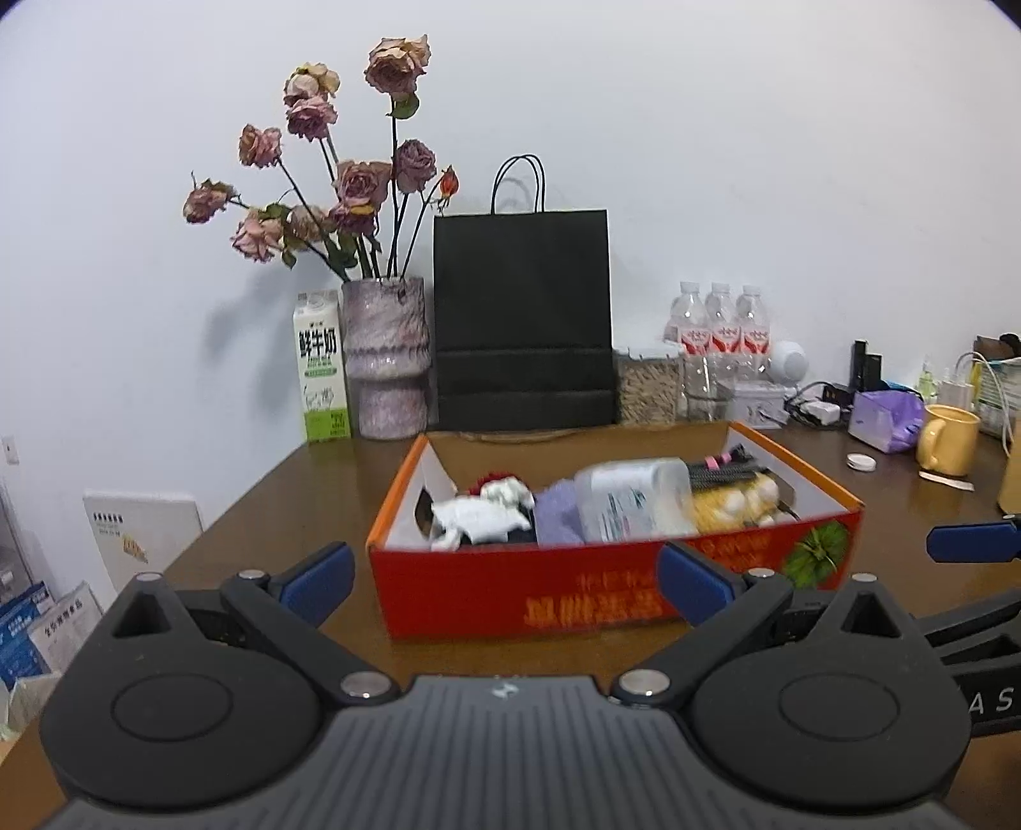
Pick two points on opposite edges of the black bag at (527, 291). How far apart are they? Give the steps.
Physical span ≈ 25.3 cm
Edge pixels: (434, 296), (609, 288)
Span in pixels = √((609 - 434)² + (296 - 288)²) = 175 px
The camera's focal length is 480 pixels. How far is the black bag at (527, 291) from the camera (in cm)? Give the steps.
Depth = focal length · physical span / span in pixels = 480 · 25.3 / 175 = 69.4 cm
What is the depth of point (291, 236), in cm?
58.9
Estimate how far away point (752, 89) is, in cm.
65.4
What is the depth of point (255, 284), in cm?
76.1
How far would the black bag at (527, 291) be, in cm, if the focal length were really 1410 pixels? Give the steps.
Depth = focal length · physical span / span in pixels = 1410 · 25.3 / 175 = 203.8 cm
